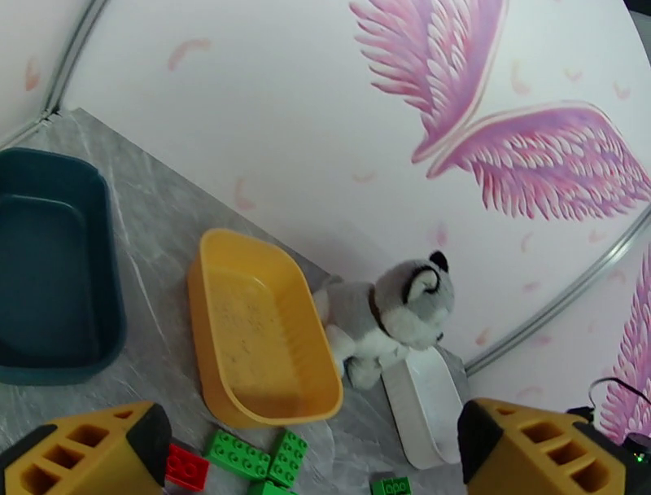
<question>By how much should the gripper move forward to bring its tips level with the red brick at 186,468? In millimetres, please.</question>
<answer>68 mm</answer>
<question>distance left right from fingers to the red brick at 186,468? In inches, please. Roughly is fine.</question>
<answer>5 in to the left</answer>
